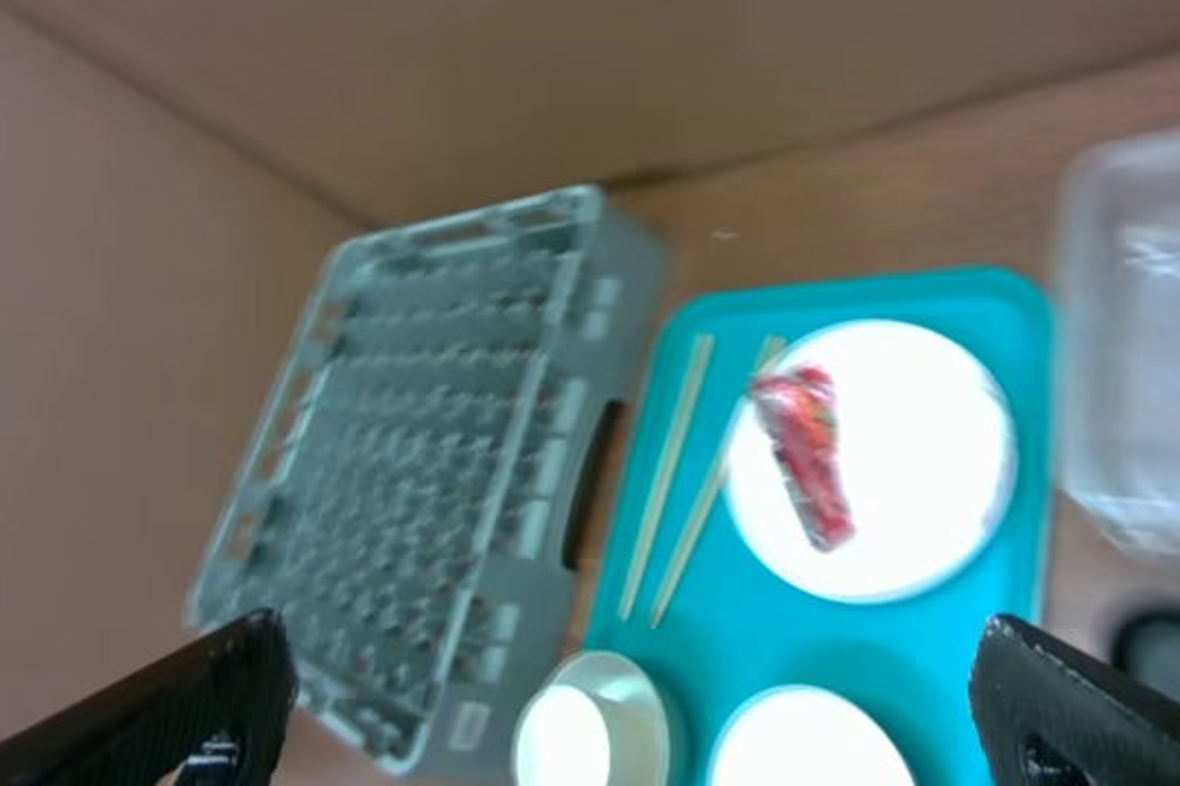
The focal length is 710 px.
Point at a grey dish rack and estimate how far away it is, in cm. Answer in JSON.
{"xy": [468, 356], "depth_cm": 75.2}
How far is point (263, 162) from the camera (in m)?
0.930
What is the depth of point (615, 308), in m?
0.621
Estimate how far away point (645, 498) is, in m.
0.575
